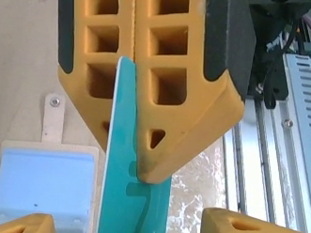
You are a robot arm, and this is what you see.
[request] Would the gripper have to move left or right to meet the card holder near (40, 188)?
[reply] left
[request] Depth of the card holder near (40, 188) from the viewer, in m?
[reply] 0.369
